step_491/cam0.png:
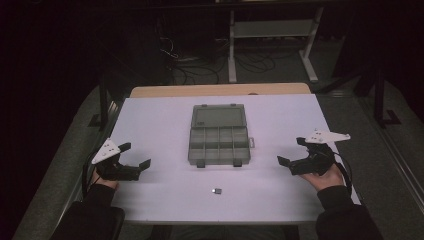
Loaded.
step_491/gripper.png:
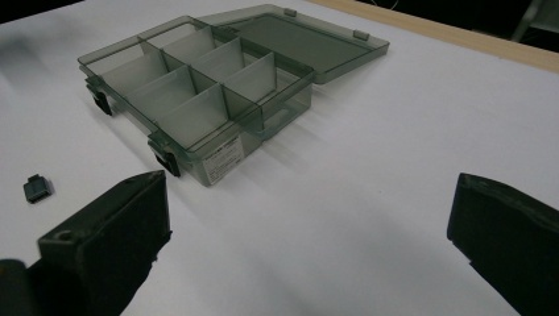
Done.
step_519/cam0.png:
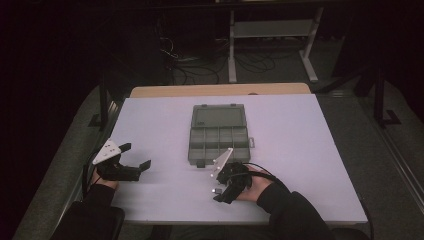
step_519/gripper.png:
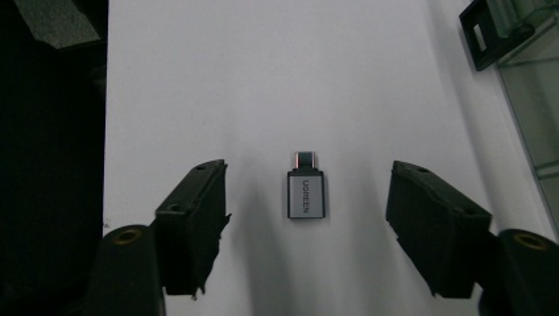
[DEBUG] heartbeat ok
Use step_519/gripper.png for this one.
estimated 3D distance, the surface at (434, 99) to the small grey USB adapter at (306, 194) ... 7.1 cm.
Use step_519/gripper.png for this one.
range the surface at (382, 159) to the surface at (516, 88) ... 6.3 cm.
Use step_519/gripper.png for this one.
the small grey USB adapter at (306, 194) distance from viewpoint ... 11.0 cm.
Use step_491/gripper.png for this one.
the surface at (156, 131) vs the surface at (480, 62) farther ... The surface at (480, 62).
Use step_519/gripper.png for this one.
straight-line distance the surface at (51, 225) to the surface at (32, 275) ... 2.5 cm.
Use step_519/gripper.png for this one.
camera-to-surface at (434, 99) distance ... 12.4 cm.
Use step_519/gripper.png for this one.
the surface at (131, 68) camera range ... 13.7 cm.
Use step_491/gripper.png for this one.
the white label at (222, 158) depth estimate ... 21.1 cm.
